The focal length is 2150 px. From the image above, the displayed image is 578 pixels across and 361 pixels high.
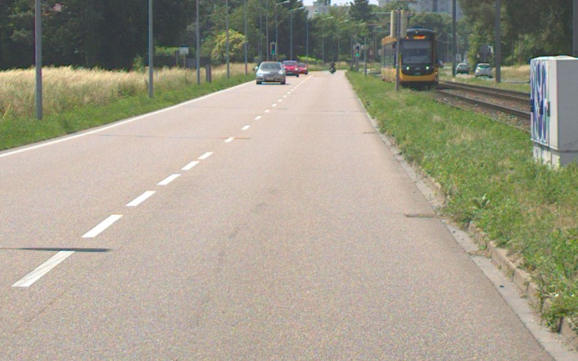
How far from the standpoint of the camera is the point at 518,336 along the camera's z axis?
41.3 feet

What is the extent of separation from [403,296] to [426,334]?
2.04 meters

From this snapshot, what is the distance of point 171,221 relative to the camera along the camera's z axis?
2126 cm

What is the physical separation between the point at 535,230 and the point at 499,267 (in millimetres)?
893

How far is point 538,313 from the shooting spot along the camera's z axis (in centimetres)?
1381

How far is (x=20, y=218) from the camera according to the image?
21.7 meters

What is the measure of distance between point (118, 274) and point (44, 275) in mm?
574

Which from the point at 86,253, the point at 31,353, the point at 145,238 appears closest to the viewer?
the point at 31,353

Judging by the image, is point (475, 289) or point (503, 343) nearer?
point (503, 343)

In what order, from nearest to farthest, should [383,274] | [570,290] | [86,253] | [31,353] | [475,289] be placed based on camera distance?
[31,353] → [570,290] → [475,289] → [383,274] → [86,253]

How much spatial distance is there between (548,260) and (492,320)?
2344 millimetres

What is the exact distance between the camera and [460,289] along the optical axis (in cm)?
1523

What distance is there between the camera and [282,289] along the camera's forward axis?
1515cm

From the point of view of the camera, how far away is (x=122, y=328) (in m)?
12.8

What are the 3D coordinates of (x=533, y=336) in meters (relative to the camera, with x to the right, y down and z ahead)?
(1.43, 0.90, 12.62)

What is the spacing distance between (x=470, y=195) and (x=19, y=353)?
13.1m

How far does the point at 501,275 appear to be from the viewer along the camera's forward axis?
16.3m

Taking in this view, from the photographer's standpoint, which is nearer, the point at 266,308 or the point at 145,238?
the point at 266,308

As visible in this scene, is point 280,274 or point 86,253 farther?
point 86,253

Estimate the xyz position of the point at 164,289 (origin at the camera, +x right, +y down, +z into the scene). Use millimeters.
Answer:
(-868, 751, 14972)

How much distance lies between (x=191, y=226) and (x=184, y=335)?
815 cm

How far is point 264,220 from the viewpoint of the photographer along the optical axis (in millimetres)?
21618

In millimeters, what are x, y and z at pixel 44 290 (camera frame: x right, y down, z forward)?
(-1689, 753, 14858)
